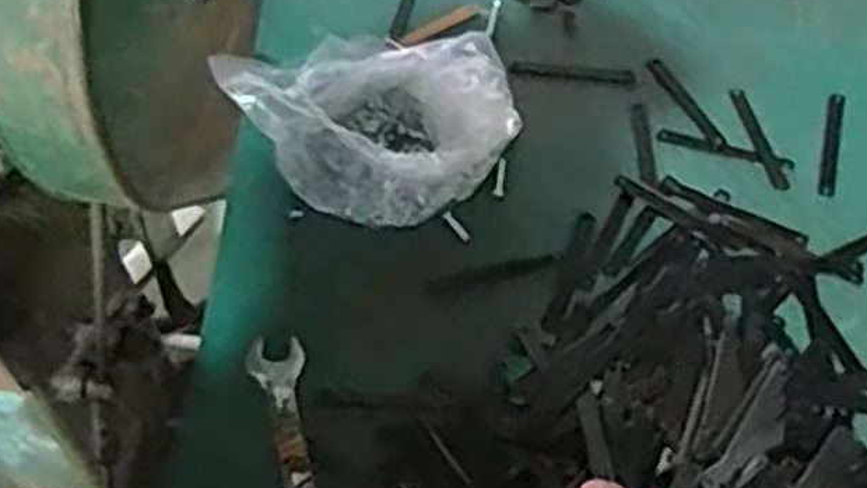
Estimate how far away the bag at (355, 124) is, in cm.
83.0
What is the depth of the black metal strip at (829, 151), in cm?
81.8
